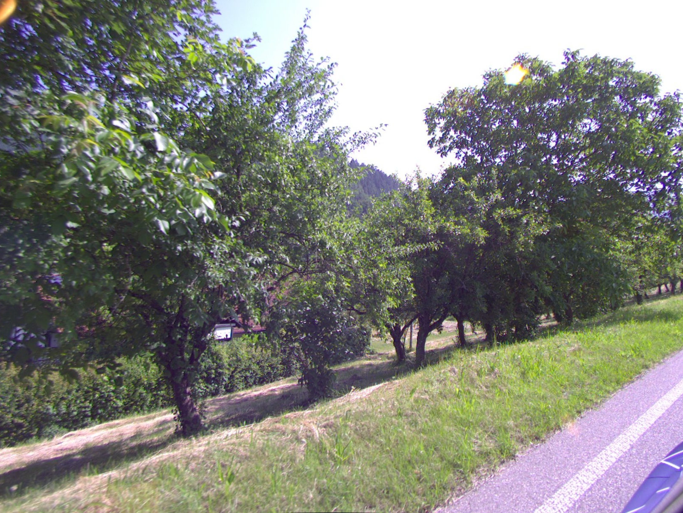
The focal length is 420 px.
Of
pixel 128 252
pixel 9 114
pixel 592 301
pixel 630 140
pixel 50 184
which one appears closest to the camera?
pixel 50 184

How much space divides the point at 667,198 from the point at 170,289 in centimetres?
1382

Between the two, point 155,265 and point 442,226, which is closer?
point 155,265

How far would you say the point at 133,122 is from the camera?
3.65m

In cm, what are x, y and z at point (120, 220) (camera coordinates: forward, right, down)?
(404, -213, -34)

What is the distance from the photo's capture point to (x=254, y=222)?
570 centimetres

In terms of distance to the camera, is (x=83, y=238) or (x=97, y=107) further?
(x=83, y=238)

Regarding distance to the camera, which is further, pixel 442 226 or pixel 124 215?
pixel 442 226

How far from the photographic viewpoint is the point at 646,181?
1113 cm

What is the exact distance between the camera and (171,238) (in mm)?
4561

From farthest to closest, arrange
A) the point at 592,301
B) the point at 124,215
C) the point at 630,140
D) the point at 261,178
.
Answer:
the point at 592,301
the point at 630,140
the point at 261,178
the point at 124,215

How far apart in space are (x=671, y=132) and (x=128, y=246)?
14.5 m

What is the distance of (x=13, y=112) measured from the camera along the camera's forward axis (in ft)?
10.1

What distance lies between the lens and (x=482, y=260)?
36.2 ft

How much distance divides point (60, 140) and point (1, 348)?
103 feet

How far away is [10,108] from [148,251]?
1.83 metres

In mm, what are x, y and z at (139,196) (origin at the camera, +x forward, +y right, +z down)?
(3332, -1607, -459)

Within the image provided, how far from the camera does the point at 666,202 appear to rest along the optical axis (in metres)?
12.0

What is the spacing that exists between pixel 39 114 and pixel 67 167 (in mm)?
1228

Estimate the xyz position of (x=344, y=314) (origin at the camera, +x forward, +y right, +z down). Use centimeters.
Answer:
(691, 4, 91)

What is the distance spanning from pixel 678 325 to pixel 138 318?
10513mm

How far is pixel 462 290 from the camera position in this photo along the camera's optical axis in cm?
1074

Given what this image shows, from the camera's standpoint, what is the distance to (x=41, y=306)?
4.20 m
